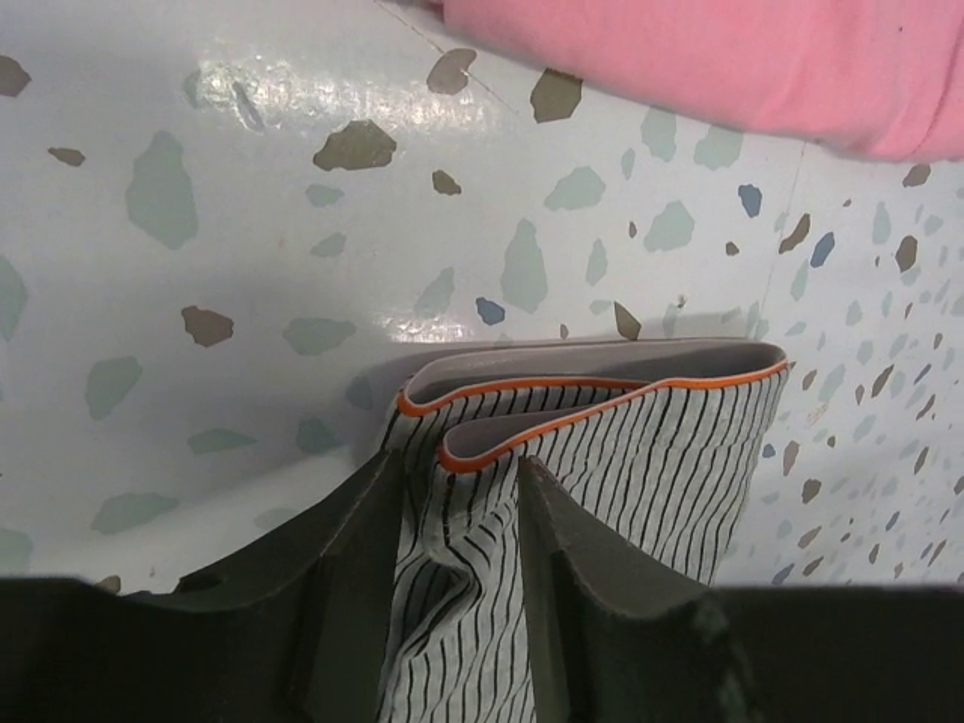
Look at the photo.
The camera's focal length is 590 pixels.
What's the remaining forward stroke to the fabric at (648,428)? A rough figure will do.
3 centimetres or so.

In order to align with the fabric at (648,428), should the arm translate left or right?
My answer: right.

